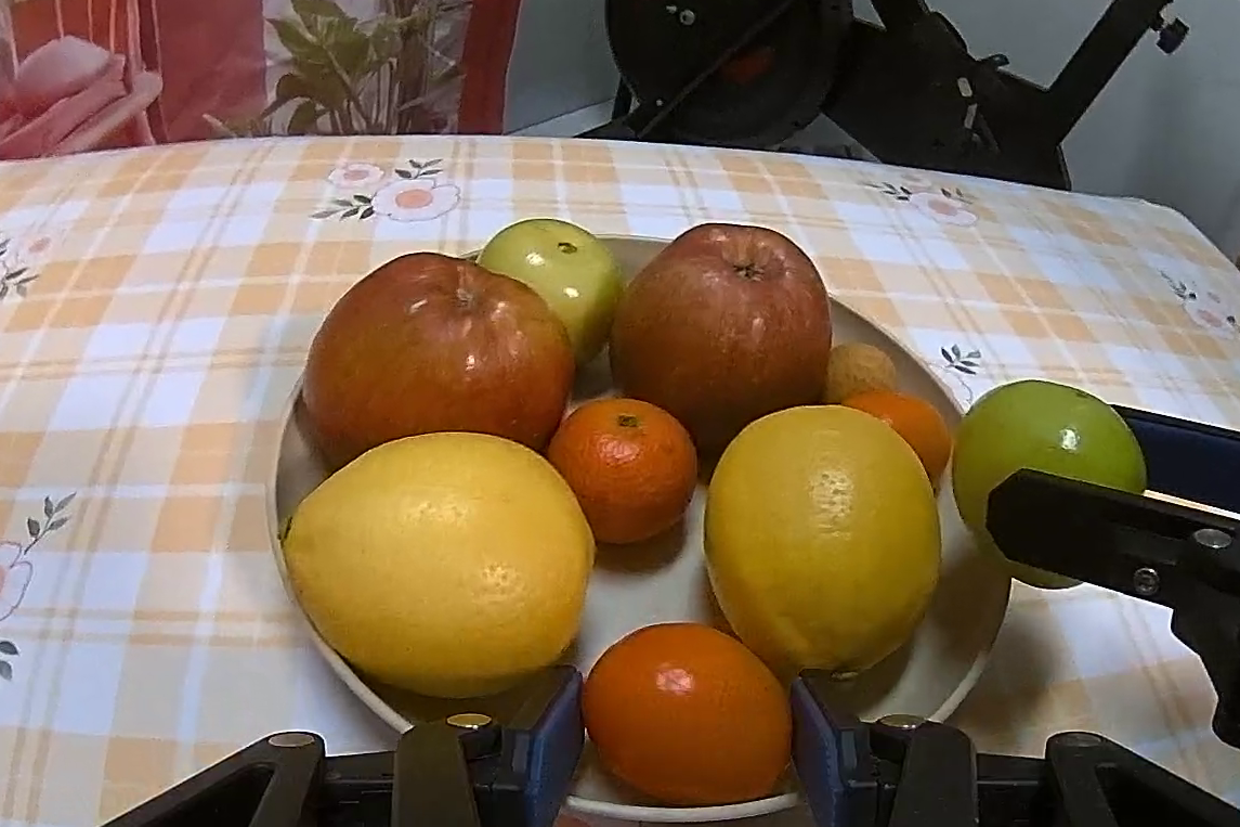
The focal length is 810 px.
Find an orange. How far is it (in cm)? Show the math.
Location: (684, 711)
Edge pixels: (686, 623), (686, 804)
Span in the image = 804 - 623 = 181 px
Real span ≈ 3.6 cm
Depth = focal length * real span / span in the image = 810 * 3.6 / 181 = 16.1 cm
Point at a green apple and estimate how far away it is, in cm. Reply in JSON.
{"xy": [1057, 428], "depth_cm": 16.0}
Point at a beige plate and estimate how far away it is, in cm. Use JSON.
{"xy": [642, 584], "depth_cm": 20.6}
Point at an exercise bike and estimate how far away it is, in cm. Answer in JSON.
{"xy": [739, 37], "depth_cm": 115.2}
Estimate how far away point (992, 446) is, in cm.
16.8
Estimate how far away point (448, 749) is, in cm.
9.7
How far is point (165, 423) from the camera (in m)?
0.217
